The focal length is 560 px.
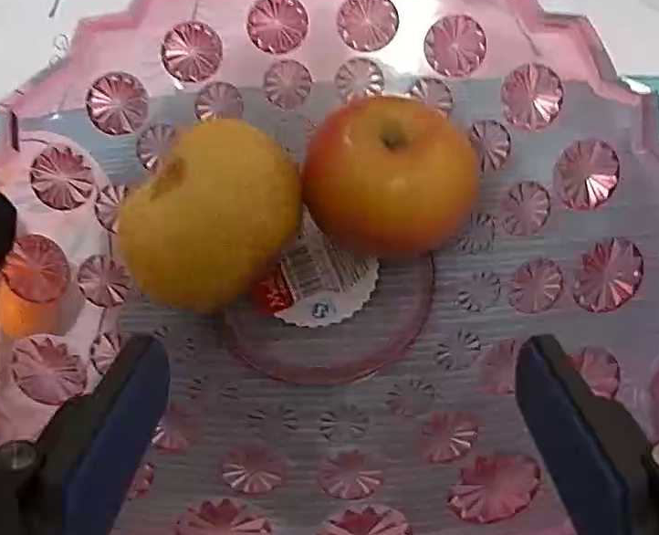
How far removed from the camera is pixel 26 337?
180 mm

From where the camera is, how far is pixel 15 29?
12.85 inches

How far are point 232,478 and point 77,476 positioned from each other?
107mm

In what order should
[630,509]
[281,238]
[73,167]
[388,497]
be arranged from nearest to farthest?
[630,509]
[388,497]
[281,238]
[73,167]

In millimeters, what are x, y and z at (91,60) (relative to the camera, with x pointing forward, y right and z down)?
(220, -107, -89)

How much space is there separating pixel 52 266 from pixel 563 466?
0.191m

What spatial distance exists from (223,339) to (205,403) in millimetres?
31

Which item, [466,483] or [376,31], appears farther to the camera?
[376,31]

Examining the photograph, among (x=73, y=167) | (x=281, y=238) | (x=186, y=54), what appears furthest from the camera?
(x=186, y=54)

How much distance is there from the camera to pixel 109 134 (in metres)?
0.229

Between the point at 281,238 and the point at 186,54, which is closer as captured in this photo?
the point at 281,238

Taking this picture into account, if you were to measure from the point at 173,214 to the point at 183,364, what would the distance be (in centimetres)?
6.6

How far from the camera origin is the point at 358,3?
0.238 meters

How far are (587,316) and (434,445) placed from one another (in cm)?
6.9

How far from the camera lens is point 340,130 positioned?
0.196 m

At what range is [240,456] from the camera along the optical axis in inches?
7.30

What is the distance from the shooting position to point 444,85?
0.238 metres

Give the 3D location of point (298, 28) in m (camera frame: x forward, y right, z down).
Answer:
(0.245, -0.015, -0.112)

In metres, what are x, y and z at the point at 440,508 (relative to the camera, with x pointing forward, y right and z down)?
(0.158, 0.033, 0.075)

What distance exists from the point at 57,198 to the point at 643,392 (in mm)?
226

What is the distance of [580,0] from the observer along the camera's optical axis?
30.0cm

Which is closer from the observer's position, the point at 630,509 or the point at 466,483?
the point at 630,509

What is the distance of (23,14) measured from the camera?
33.4 cm
